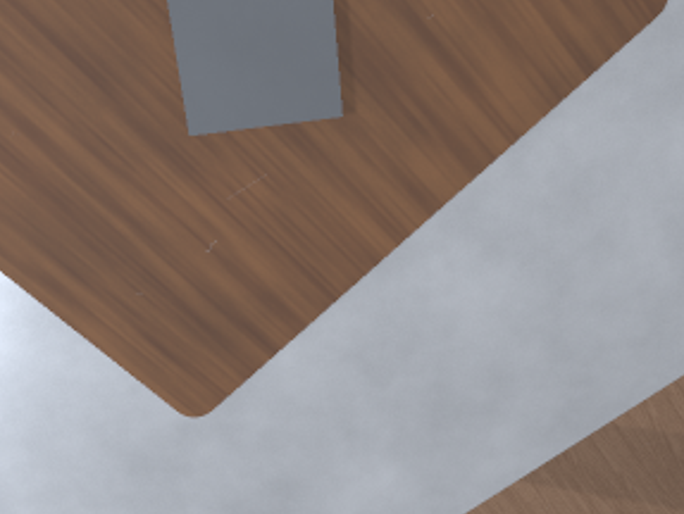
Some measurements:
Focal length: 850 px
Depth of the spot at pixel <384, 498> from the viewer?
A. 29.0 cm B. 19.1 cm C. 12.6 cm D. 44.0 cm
D
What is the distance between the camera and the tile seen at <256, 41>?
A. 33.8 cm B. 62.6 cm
A
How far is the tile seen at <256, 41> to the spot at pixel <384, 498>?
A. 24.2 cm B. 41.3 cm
A
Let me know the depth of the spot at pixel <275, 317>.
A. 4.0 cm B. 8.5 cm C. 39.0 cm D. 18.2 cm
C
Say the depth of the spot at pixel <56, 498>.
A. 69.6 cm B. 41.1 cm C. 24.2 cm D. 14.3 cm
B
